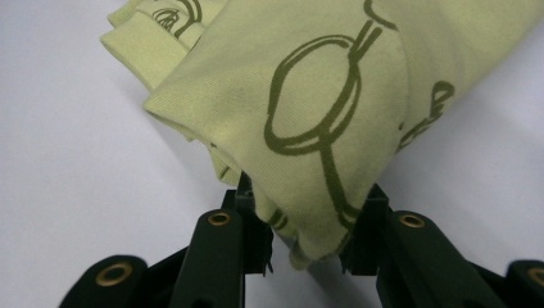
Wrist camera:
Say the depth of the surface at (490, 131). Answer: I'd estimate 11.1 centimeters.
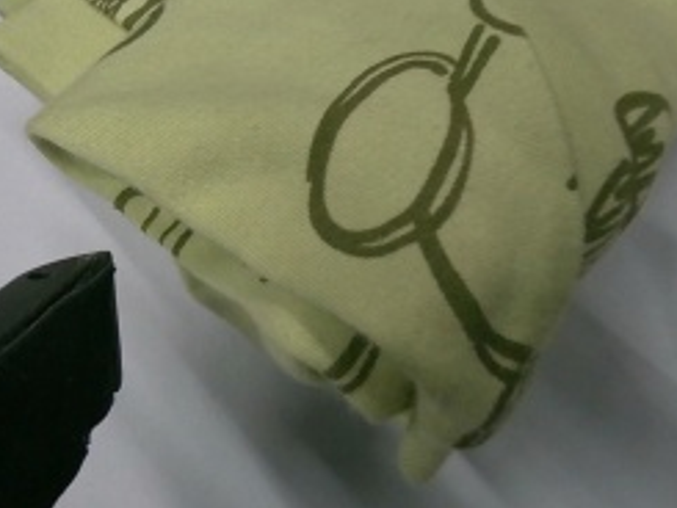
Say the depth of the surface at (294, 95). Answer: I'd estimate 8.4 centimeters.
